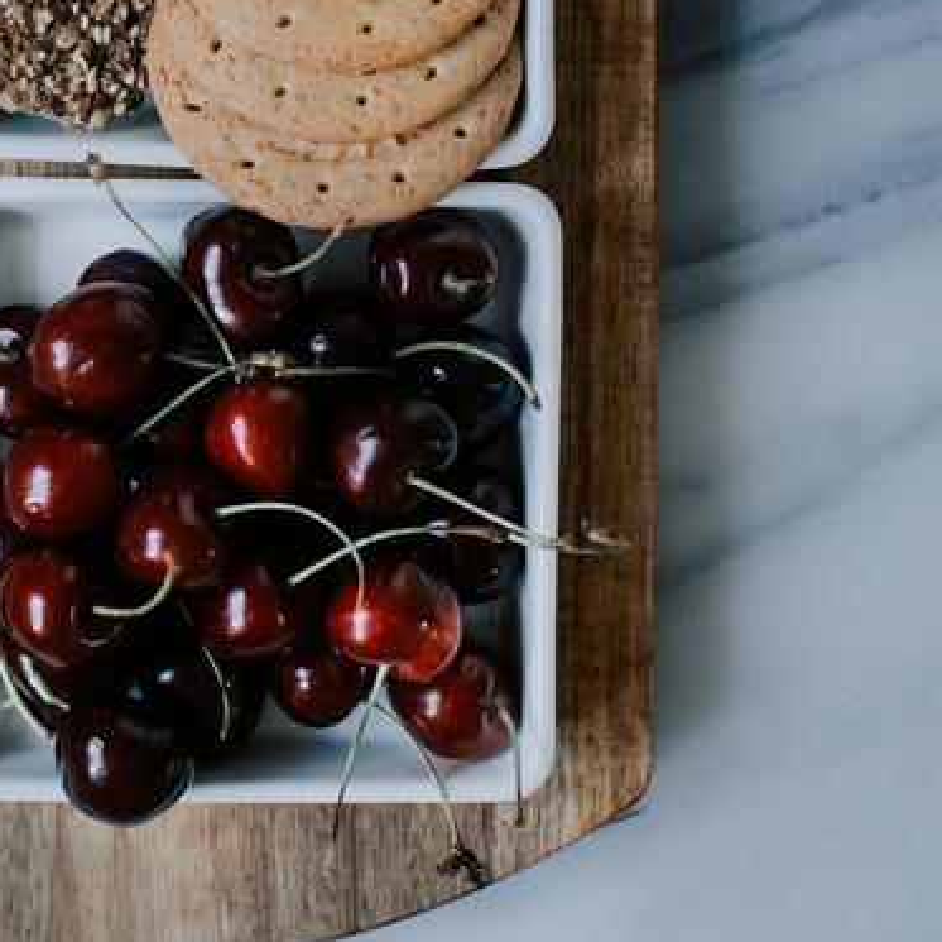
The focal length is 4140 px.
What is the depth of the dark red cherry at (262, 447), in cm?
76.5
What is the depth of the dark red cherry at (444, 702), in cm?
77.4
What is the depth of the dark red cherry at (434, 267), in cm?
77.5
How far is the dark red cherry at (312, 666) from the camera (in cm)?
77.1
